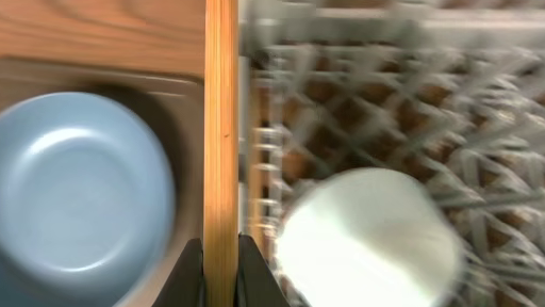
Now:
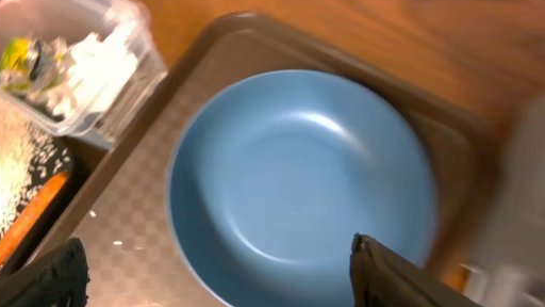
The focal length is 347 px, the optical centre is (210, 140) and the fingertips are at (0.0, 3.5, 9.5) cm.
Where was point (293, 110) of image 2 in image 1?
[46, 133]
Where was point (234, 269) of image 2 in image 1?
[49, 297]
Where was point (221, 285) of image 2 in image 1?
out of view
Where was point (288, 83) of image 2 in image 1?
[30, 112]
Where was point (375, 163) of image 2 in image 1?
[127, 150]
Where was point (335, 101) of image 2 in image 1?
[74, 113]
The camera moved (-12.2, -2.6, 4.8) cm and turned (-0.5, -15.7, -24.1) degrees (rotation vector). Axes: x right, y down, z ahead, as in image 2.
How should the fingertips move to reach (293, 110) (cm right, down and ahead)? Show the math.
Match in image 1: (46, 133)
Lens distortion: small
With the camera's turn undone = (46, 133) rotated by (0.5, 15.7, 24.1) degrees = (165, 88)
Parallax in x = 165 − 293 = -128 px
Pixels from centre = 165 − 210 = -45 px
Depth = (focal length × move right − pixels from centre × move ahead) / parallax = (347 × (-12.2) − (-45) × 4.8) / (-128) = (-4233.4 − (-216)) / (-128) = -4017.4 / (-128) = 31.4 cm
Right of the camera = (x − centre x) × depth / focal length = (293 − 210) × 31.4 / 347 = 7.5 cm
Down from the camera = (y − centre y) × depth / focal length = (110 − 140) × 31.4 / 347 = -2.7 cm
From the fingertips = (right, down, depth) − fingertips = (7.5, -2.7, 31.4) − (0.0, 3.5, 9.5) = (7.5, -6.2, 21.9) cm
If I closed now, would that point be between the fingertips? no
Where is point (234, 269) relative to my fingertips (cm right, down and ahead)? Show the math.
Match in image 1: (49, 297)
Lens distortion: small
With the camera's turn undone = (49, 297) rotated by (0.5, 15.7, 24.1) degrees = (109, 225)
Parallax in x = 109 − 234 = -125 px
Pixels from centre = 109 − 210 = -101 px
Depth = (focal length × move right − pixels from centre × move ahead) / parallax = (347 × (-12.2) − (-101) × 4.8) / (-125) = (-4233.4 − (-484.8)) / (-125) = -3748.6 / (-125) = 30.0 cm
Right of the camera = (x − centre x) × depth / focal length = (234 − 210) × 30.0 / 347 = 2.1 cm
Down from the camera = (y − centre y) × depth / focal length = (269 − 140) × 30.0 / 347 = 11.2 cm
From the fingertips = (right, down, depth) − fingertips = (2.1, 11.2, 30.0) − (0.0, 3.5, 9.5) = (2.1, 7.7, 20.5) cm
If I closed now, would that point be between the fingertips? no
